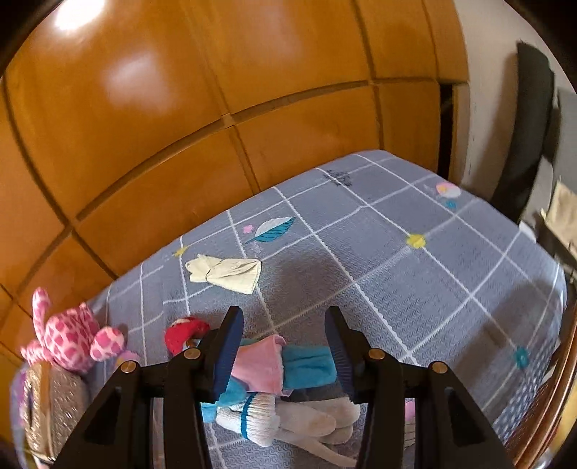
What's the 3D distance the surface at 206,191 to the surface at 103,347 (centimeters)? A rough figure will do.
It comes to 34 cm.
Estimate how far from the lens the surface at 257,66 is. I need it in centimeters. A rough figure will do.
Estimated at 30 cm.
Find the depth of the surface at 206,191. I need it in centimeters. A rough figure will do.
41 cm, roughly.
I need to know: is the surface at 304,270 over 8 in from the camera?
yes
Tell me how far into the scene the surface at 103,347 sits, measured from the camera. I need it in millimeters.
That's 230 mm.
